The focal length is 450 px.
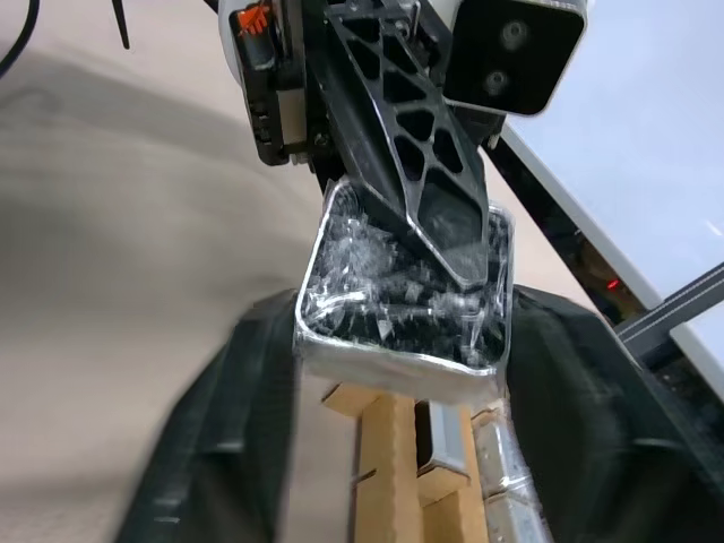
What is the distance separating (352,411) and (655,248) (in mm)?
755

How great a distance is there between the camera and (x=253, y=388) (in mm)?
67

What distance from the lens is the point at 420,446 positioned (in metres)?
0.236

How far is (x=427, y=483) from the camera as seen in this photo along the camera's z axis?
0.227 meters

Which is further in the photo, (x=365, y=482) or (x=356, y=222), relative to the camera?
(x=365, y=482)

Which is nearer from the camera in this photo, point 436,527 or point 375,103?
point 375,103

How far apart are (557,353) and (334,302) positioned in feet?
0.138

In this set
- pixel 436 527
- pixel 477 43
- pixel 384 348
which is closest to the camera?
pixel 384 348

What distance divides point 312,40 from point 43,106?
261mm

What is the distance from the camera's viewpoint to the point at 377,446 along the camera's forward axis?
0.245 meters

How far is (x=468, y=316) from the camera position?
0.089 m

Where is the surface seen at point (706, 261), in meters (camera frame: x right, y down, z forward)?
(0.585, -0.010, 0.746)

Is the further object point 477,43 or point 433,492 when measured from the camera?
point 433,492

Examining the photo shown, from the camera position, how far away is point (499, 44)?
14.7 centimetres

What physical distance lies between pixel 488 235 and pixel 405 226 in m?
0.018

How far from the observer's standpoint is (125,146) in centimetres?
30.5

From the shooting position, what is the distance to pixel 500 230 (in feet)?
0.313

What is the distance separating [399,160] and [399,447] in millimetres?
180

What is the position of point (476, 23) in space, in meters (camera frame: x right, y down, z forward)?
(0.038, -0.078, 0.142)

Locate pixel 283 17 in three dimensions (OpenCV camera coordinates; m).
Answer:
(-0.019, -0.064, 0.115)

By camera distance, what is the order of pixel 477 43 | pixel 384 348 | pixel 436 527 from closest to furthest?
pixel 384 348
pixel 477 43
pixel 436 527

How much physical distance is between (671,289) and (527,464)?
2.815 ft

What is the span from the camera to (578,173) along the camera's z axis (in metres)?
0.874
